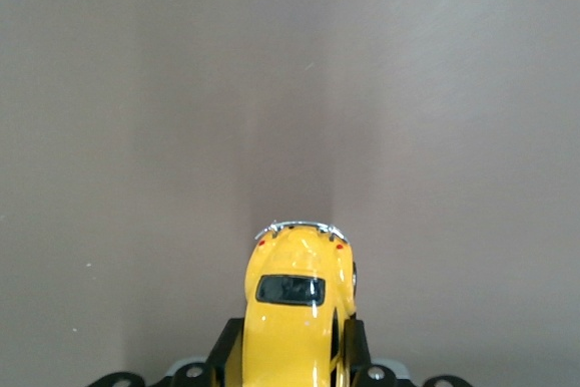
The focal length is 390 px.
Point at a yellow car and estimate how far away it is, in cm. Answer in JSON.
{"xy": [302, 270], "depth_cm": 14.8}
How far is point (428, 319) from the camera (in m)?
0.227
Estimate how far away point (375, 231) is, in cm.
22.6
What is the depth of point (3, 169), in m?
0.234
